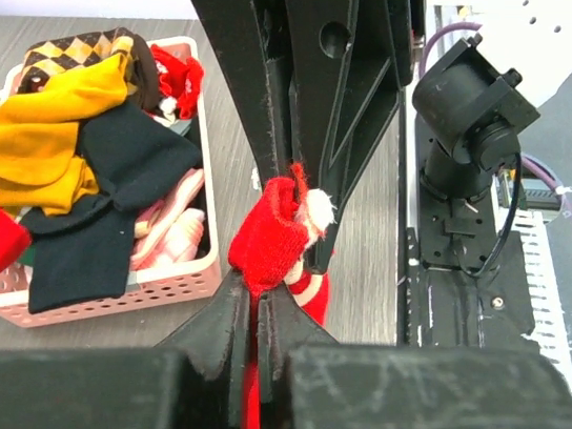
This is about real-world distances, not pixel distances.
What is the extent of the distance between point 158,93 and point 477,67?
27.6 centimetres

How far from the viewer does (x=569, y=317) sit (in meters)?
0.396

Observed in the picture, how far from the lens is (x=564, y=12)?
0.320 metres

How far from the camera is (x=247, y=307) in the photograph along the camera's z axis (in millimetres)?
106

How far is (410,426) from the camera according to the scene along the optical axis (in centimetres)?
3.1

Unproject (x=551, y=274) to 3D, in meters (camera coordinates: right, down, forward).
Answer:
(0.238, 0.055, 0.419)

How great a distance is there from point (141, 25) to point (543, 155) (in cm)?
55.8

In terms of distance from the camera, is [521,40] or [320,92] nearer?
[320,92]

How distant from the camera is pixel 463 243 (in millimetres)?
430

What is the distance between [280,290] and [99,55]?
0.459 metres

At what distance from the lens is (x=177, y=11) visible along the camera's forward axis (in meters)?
0.668

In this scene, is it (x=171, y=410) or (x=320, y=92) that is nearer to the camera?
(x=171, y=410)

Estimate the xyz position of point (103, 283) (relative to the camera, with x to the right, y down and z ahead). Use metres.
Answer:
(-0.136, 0.051, 0.329)

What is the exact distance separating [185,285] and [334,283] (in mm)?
137

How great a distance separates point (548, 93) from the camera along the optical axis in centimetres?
34.1

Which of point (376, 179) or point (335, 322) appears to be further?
point (376, 179)

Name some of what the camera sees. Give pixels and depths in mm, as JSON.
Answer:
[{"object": "red sock", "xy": [273, 244], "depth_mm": 111}]

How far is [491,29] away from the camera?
13.87 inches
